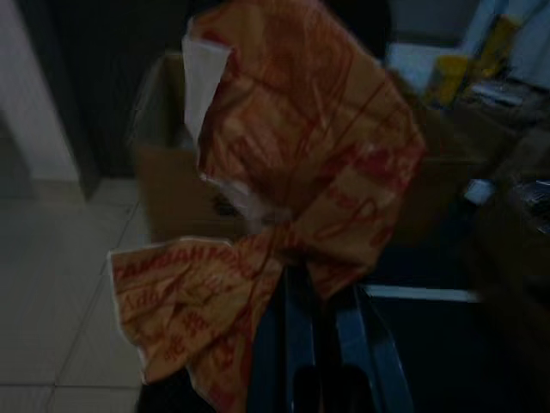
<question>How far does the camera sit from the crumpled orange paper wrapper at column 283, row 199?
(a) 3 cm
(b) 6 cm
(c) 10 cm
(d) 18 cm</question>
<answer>c</answer>
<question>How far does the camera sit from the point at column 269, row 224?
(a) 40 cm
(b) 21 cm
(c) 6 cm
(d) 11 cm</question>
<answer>d</answer>
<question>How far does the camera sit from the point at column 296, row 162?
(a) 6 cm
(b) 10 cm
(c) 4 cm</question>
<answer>b</answer>
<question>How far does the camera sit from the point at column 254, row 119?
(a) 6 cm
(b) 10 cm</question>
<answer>b</answer>
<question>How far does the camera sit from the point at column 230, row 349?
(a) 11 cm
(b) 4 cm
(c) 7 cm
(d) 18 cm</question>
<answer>a</answer>
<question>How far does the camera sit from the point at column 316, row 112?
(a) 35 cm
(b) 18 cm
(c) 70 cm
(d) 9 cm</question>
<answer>d</answer>
